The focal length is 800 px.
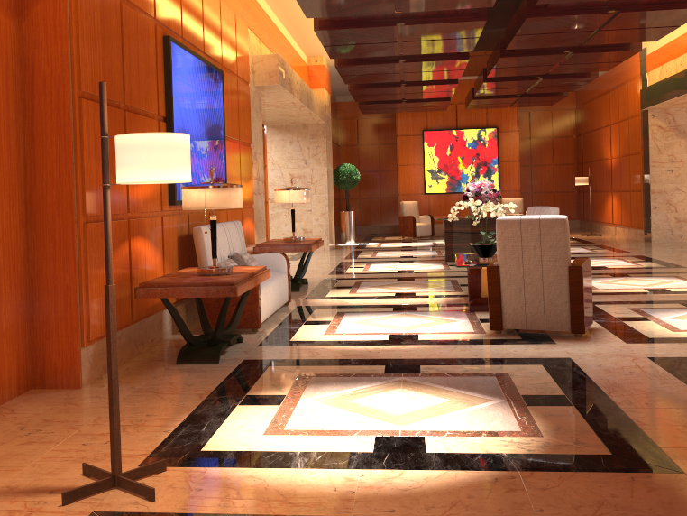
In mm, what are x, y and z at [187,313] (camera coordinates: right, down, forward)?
(-1465, 518, 7461)

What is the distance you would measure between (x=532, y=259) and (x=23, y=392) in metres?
3.82

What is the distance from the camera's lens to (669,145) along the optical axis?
650 inches

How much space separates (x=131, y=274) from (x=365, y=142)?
60.7ft

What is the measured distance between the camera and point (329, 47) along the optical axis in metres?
11.2

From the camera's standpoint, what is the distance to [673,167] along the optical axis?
16541 mm

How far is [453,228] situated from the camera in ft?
44.3

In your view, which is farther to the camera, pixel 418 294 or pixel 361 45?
pixel 361 45

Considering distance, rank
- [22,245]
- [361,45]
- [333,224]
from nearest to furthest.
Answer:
1. [22,245]
2. [361,45]
3. [333,224]

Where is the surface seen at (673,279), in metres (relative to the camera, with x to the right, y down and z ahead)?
(4.08, 0.25, 10.16)

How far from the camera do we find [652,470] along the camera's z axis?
3396mm

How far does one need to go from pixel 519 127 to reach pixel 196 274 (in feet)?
62.1

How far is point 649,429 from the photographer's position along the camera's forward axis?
3.95 metres

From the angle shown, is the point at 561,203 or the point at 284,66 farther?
the point at 561,203

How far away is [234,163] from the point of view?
9.42 m

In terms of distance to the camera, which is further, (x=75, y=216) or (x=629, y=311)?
(x=629, y=311)

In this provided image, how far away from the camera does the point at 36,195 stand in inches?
195

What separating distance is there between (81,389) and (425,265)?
27.9 feet

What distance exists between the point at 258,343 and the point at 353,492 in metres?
3.35

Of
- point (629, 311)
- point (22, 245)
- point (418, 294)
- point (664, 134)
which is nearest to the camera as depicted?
point (22, 245)

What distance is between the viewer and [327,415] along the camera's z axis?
14.1ft

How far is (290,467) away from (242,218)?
6.54 meters

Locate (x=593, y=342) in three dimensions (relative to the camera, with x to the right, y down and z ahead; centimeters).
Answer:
(188, 63, 618)
